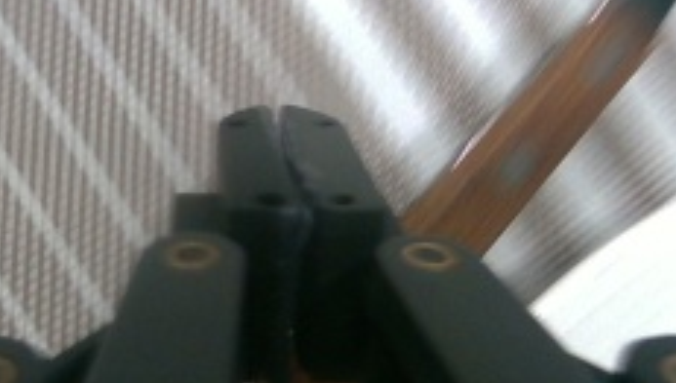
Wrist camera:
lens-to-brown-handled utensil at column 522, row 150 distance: 13.5cm.
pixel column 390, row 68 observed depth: 13.1cm.
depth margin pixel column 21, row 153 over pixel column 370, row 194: 2.0cm.
